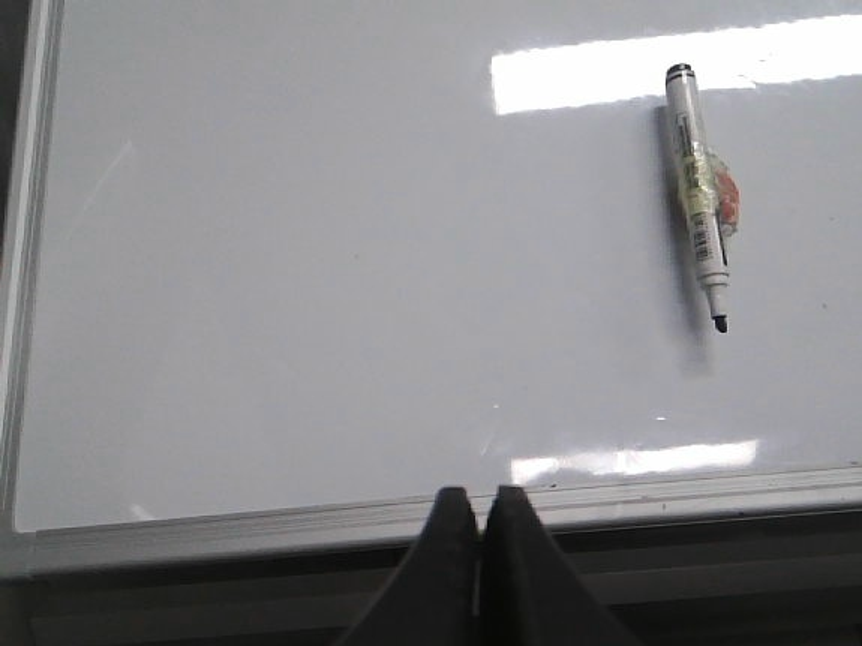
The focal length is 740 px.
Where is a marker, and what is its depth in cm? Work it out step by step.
Location: (691, 150)
Edge pixels: (673, 67), (727, 330)
Size in the image = sqrt((727 - 673)^2 + (330 - 67)^2) = 268 px
True size ≈ 13.4 cm
Depth = focal length * true size / size in the image = 740 * 13.4 / 268 = 37.0 cm
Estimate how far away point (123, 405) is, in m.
0.341
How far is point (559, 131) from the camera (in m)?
0.380
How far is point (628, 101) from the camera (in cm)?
38.5
